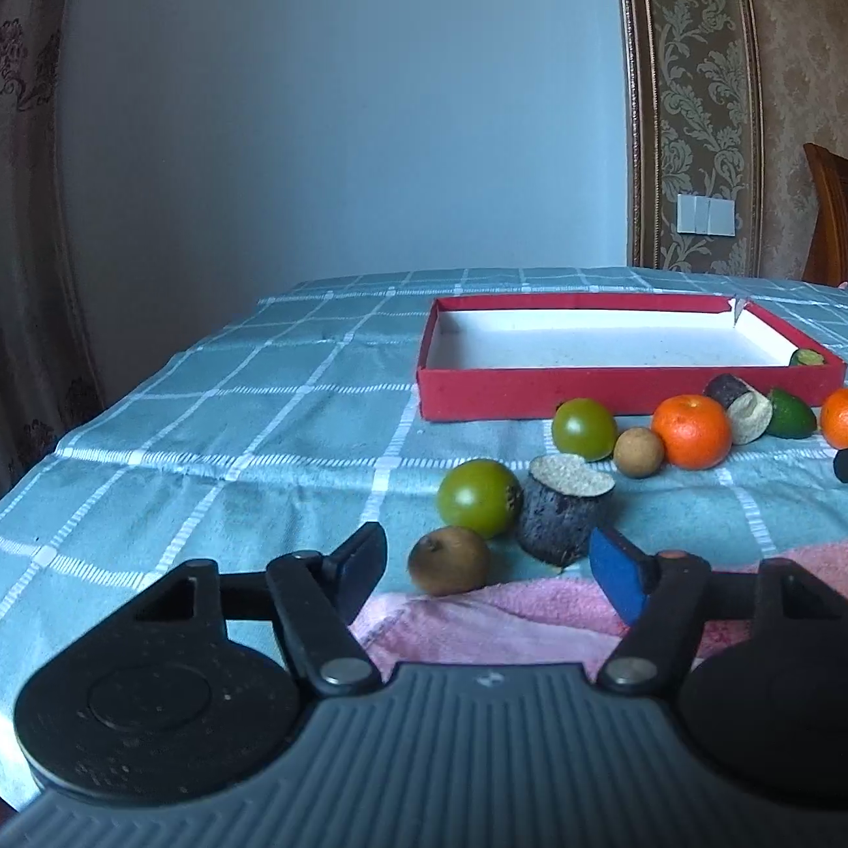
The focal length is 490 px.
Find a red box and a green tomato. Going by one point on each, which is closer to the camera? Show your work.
Red box: pixel (494, 354), depth ≈ 39.3 cm
Green tomato: pixel (479, 496), depth ≈ 18.8 cm
Compare the depths: 18.8 < 39.3
Closer to the camera: green tomato
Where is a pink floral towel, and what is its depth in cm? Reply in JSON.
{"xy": [505, 620], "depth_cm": 14.4}
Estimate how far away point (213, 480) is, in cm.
24.1
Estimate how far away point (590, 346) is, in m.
0.405
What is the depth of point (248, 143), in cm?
76.4
